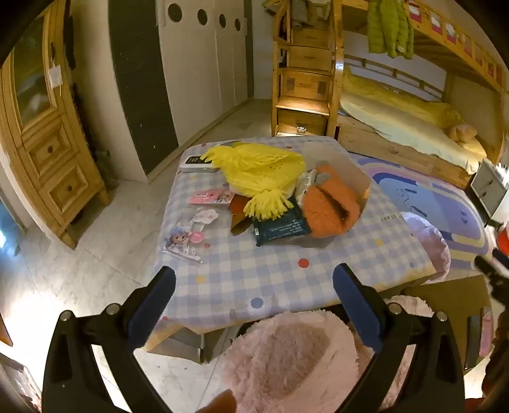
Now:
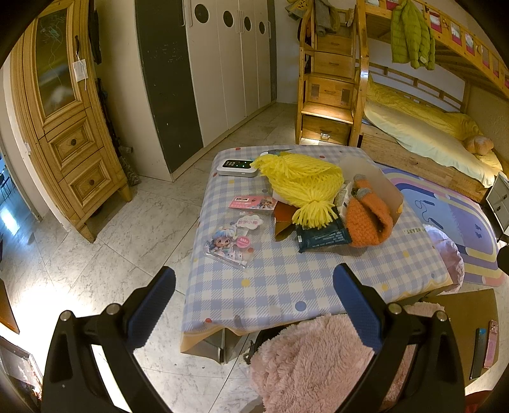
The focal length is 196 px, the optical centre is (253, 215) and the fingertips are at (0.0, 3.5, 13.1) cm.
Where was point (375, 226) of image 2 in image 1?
[338, 214]
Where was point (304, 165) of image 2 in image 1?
[257, 153]
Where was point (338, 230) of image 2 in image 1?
[296, 220]
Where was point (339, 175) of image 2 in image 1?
[301, 163]
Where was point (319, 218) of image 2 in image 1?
[270, 207]
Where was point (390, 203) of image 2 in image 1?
[356, 189]
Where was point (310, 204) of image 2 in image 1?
[261, 193]
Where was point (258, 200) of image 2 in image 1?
[216, 194]
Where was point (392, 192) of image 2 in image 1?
[358, 178]
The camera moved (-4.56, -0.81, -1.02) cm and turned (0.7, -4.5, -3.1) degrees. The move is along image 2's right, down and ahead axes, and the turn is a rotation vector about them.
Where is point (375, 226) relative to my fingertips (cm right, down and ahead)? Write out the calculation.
Match in image 1: (338, 214)
Lens distortion: too large to triangulate
Depth ≈ 23.9 cm
Right of the camera ≈ 17.3 cm
Down from the camera ≈ 1.6 cm
Offset = (right, down, depth) - fingertips = (17.3, 1.6, 23.9) - (0.0, 3.5, 13.1) = (17.3, -1.9, 10.8) cm
Between the fingers? no
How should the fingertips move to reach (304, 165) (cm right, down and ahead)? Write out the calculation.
Match in image 1: (257, 153)
Lens distortion: too large to triangulate
Depth ≈ 29.8 cm
Right of the camera ≈ 8.0 cm
Down from the camera ≈ -8.0 cm
Offset = (right, down, depth) - fingertips = (8.0, -8.0, 29.8) - (0.0, 3.5, 13.1) = (8.0, -11.5, 16.7) cm
Between the fingers? no
